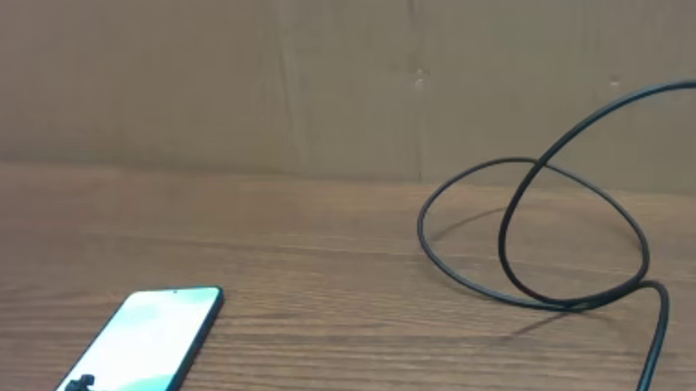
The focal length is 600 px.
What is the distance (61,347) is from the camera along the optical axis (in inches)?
17.69

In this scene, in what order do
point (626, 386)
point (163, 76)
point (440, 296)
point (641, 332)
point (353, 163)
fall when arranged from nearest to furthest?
point (626, 386) → point (641, 332) → point (440, 296) → point (353, 163) → point (163, 76)

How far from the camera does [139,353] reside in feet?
1.367

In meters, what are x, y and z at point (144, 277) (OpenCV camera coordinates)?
(-0.168, 0.069, 0.527)

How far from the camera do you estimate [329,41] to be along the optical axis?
2.061ft

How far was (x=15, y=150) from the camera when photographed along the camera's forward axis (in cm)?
88.9

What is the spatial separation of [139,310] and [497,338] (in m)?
0.262

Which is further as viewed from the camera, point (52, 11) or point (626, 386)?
point (52, 11)

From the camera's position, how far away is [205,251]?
0.557 meters

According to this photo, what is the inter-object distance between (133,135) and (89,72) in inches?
3.49

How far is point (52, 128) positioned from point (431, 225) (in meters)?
0.557

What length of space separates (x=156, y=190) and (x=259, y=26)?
220 mm

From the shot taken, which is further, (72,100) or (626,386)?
(72,100)

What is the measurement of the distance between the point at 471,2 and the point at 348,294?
0.976 ft

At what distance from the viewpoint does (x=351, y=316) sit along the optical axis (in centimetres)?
43.7

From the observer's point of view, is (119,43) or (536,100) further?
(119,43)

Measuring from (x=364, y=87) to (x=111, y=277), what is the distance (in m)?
0.300

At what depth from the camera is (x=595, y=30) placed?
1.718ft

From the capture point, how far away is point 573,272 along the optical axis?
1.482 ft

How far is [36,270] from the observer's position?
0.562 meters

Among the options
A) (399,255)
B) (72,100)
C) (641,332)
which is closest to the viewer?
(641,332)

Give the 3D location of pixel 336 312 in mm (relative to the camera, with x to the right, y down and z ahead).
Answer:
(-7, 86, 444)

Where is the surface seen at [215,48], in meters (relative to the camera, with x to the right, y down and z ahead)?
(-0.143, -0.161, 0.686)
